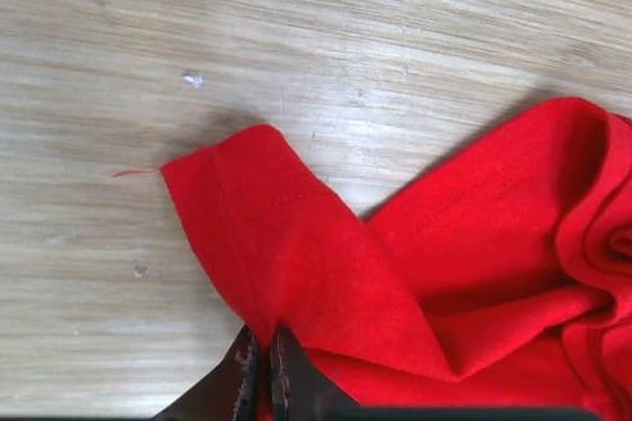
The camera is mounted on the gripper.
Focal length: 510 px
Q1. Is the gripper to the left of the red cloth located at (518, 279) in the image? (Y/N)
A1. Y

Q2. How much more must the gripper move forward for its fingers to be level with the red cloth located at (518, 279)? Tell me briefly.
A2. 1.1 in from the fingertips.

